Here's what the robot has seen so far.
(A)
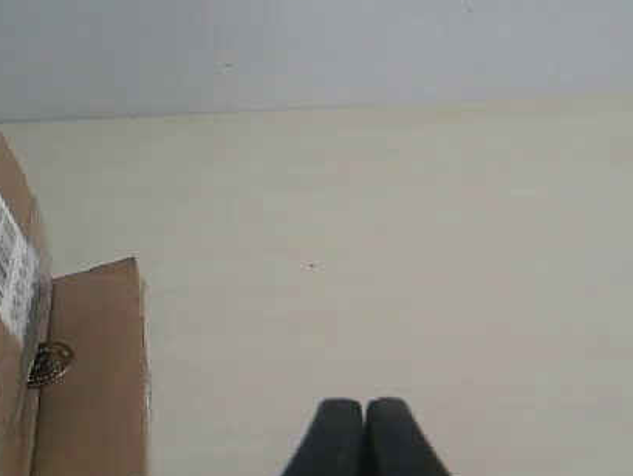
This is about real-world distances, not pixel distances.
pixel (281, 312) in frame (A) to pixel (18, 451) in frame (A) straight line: 0.156 m
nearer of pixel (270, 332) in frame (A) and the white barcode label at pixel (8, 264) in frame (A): The white barcode label at pixel (8, 264) in frame (A)
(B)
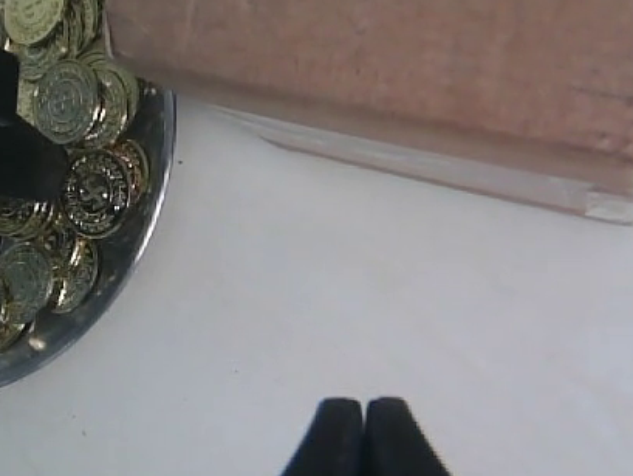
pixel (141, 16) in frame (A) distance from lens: 0.617 m
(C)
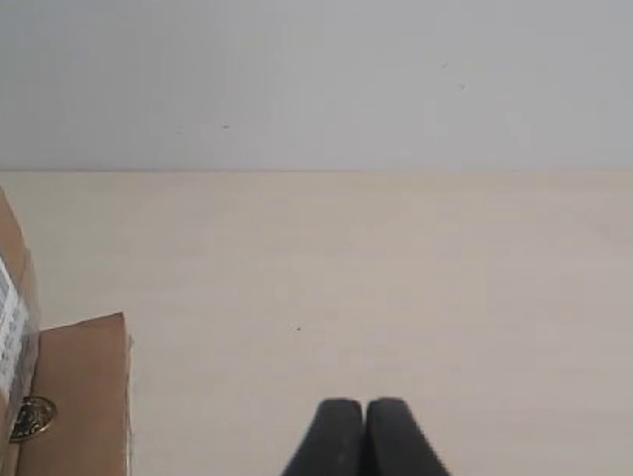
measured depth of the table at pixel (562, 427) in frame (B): 0.237 m
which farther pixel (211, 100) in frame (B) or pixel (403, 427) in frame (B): Pixel (211, 100) in frame (B)
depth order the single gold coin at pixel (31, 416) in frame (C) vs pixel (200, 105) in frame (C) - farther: Pixel (200, 105) in frame (C)
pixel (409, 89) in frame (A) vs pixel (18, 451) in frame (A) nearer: Pixel (18, 451) in frame (A)
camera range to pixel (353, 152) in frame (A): 0.591 m
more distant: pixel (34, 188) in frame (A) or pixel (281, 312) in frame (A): Pixel (34, 188) in frame (A)
